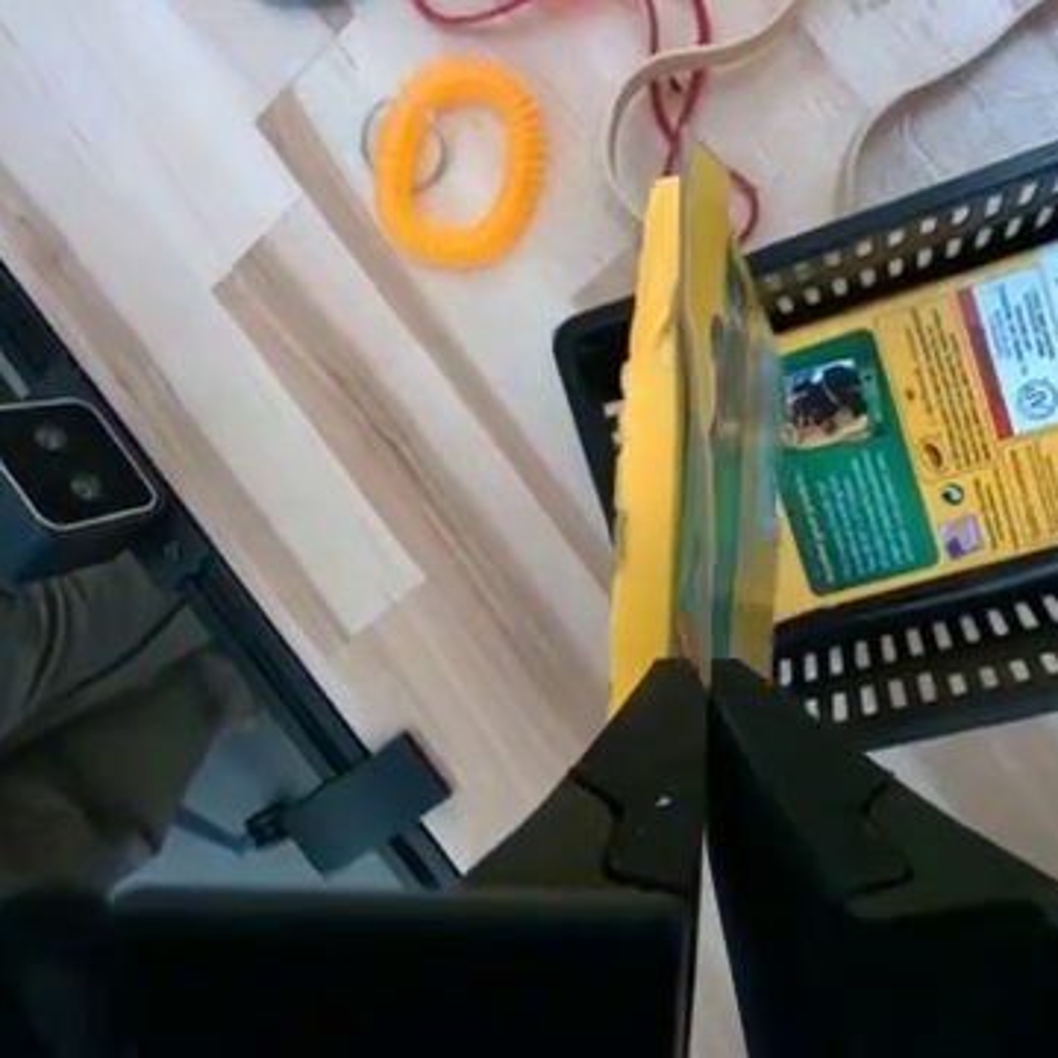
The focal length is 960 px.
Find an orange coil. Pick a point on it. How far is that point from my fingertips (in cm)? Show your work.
Where the fingertips would meet: at (702, 695), depth ≈ 10.9 cm
Orange coil: at (462, 83), depth ≈ 25.7 cm
Ahead = object depth - fingertip depth = 25.7 - 10.9 = 14.8 cm
Right of the fingertips ≈ -5.0 cm
Down from the fingertips ≈ -14.0 cm
Distance = sqrt(ahead^2 + right^2 + down^2) = sqrt(14.8^2 + (-5.0)^2 + (-14.0)^2) = 21.0 cm
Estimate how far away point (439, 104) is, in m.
0.26
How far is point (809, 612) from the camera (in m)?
0.26
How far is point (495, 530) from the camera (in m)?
0.28
